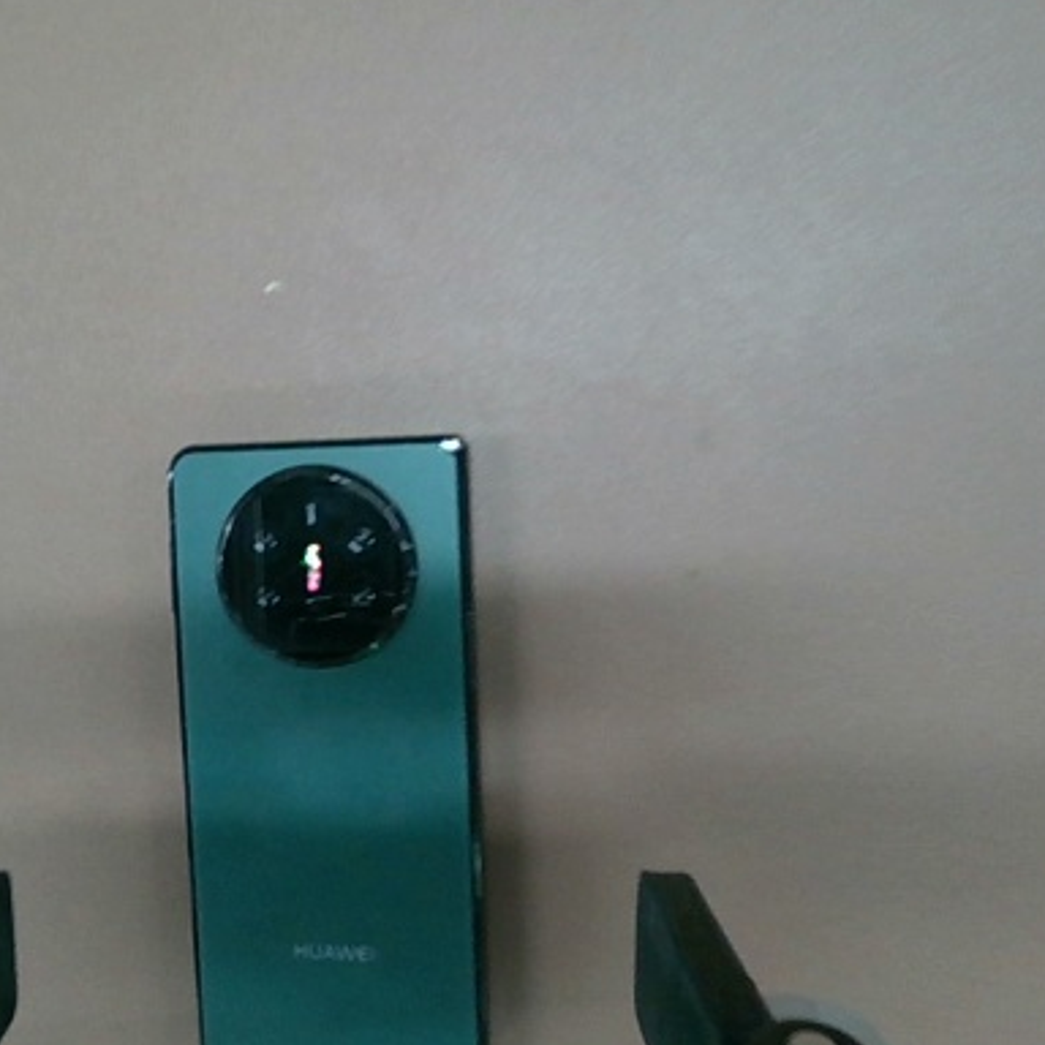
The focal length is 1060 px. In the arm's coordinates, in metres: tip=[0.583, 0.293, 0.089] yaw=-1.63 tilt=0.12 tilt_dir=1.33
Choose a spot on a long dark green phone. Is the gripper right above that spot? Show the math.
Long dark green phone: pixel (327, 757)
Spot straight below the gripper: (389, 740)
Offset right in the image ≈ -0.015 m
Offset up in the image ≈ -0.005 m
Image right, in the arm's axes = (cos(yaw), sin(yaw)) = (cos(-1.63), sin(-1.63)) = (-0.059, -0.998)
Image up, in the arm's axes = (-sin(yaw), cos(yaw)) = (0.998, -0.059)
Move = offset right × image right + offset up × image up = -0.015 × (-0.059, -0.998) + (-0.005) × (0.998, -0.059) = (-0.004, 0.015) m
Goal = tip + move = (0.583, 0.293) + (-0.004, 0.015) = (0.579, 0.308) m
Length of the move = √((-0.004)² + 0.015²) = 0.016 m
Lined up (within 0.02 m)? 0.016 < 0.02, so yes
